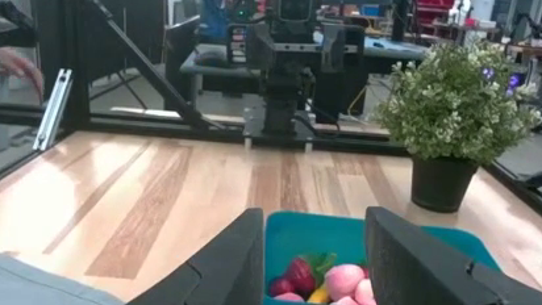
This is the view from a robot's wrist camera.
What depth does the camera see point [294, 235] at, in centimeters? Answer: 39.0 cm.
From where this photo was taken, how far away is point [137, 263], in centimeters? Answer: 41.1 cm.
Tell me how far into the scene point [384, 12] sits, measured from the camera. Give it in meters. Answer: 1.035 m.
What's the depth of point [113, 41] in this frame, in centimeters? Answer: 72.7 cm.
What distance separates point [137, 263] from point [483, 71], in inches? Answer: 16.9 in.
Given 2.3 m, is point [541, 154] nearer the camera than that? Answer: No.
